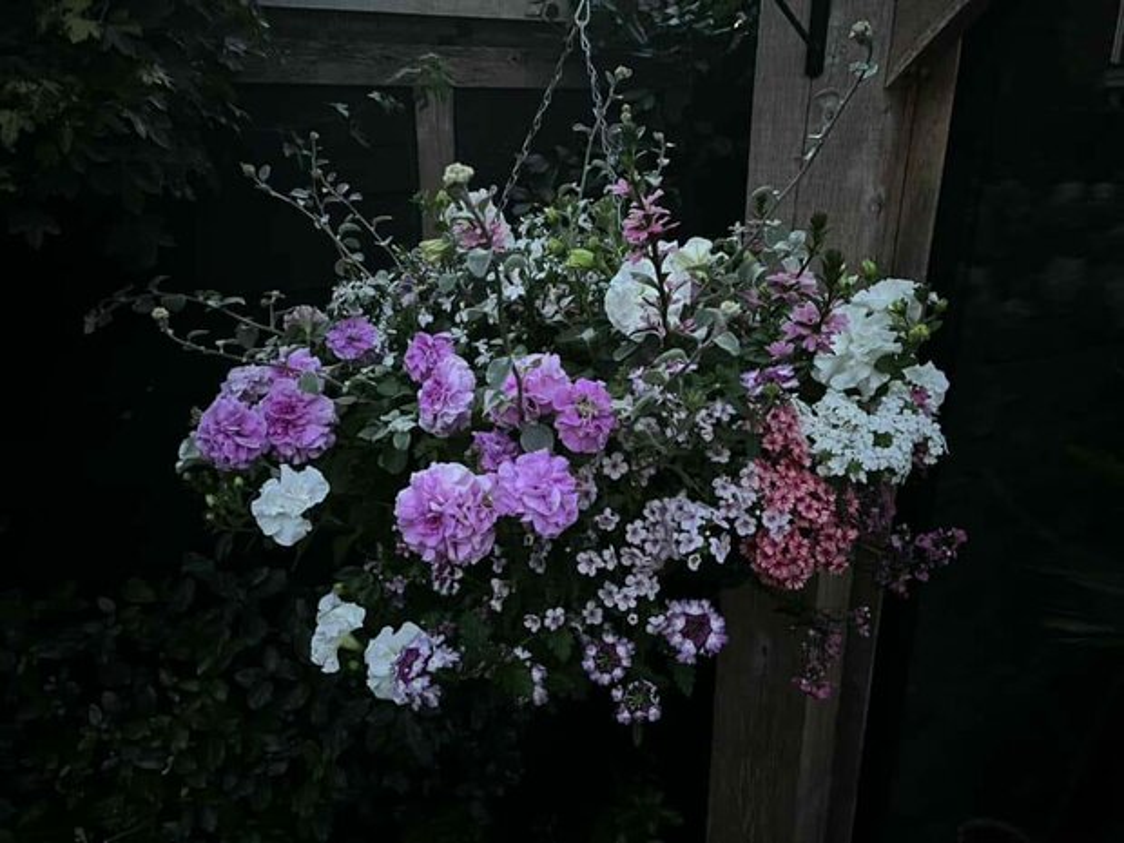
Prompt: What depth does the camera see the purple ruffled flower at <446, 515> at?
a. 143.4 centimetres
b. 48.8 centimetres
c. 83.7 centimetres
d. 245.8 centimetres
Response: c. 83.7 centimetres

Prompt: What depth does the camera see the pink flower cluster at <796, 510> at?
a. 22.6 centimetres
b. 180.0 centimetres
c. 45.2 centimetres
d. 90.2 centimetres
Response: d. 90.2 centimetres

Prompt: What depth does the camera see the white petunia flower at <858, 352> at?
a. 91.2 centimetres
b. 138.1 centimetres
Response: a. 91.2 centimetres

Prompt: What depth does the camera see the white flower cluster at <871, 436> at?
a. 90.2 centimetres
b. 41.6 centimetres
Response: a. 90.2 centimetres

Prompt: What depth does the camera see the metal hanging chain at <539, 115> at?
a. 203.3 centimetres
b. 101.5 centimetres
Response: b. 101.5 centimetres

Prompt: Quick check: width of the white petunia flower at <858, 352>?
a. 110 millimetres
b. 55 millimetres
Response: b. 55 millimetres

